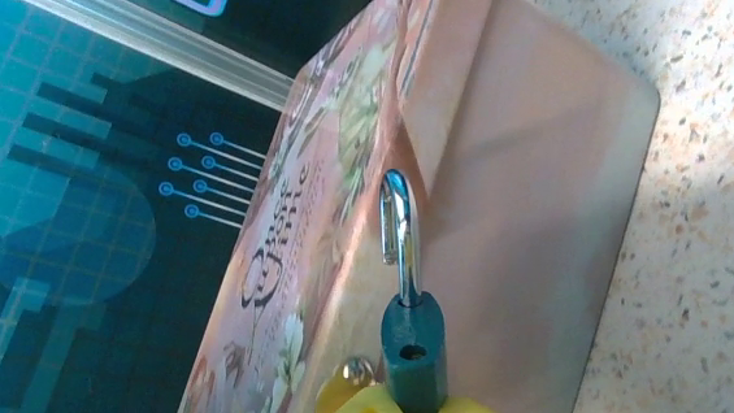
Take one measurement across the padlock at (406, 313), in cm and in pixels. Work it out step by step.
Real span: about 1.0 cm
Edge pixels: (384, 315), (441, 312)
Apparent span = sqrt((441 - 384)^2 + (315 - 312)^2) = 57 px
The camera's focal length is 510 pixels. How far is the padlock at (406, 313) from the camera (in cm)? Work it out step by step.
Distance from the camera = focal length * real span / apparent span = 510 * 1.0 / 57 = 8.9 cm
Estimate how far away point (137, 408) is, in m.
0.624
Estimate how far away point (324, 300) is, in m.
0.122
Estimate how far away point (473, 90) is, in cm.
12.7
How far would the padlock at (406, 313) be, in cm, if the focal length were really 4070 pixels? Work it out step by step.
Distance from the camera = focal length * real span / apparent span = 4070 * 1.0 / 57 = 71.4 cm
